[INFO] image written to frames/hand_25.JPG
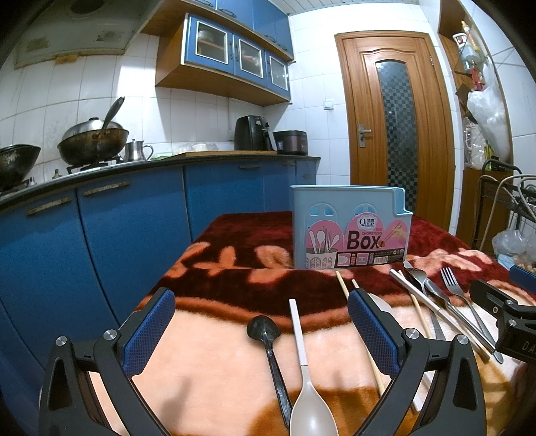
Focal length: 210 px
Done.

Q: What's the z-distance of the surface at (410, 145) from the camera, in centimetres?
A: Approx. 114.2 cm.
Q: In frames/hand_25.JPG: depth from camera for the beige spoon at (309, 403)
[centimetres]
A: Approx. 9.4 cm.
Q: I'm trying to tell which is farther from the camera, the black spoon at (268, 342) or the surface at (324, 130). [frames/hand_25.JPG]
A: The surface at (324, 130).
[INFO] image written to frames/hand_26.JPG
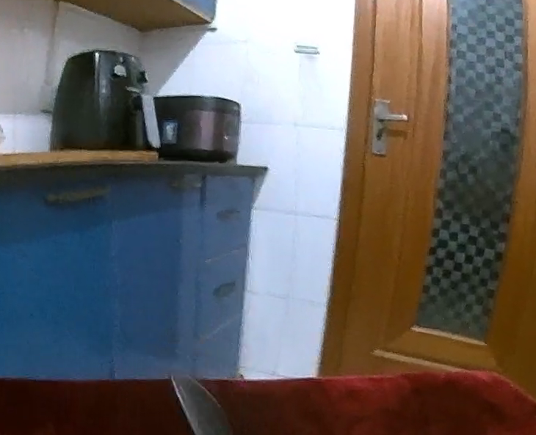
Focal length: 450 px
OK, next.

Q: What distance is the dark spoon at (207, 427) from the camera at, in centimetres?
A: Approx. 10.3 cm.
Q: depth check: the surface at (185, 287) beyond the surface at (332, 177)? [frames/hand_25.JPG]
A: Nope.
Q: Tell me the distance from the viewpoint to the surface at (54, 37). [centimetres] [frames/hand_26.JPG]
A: Approx. 121.0 cm.
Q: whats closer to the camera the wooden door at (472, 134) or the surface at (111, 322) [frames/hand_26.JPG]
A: The surface at (111, 322).
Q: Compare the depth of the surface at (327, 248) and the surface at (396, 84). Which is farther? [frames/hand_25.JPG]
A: The surface at (396, 84).
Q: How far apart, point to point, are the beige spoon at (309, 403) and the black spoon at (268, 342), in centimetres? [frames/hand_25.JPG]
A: Approx. 6.5 cm.
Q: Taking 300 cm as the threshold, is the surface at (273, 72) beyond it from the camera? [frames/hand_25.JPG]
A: Nope.
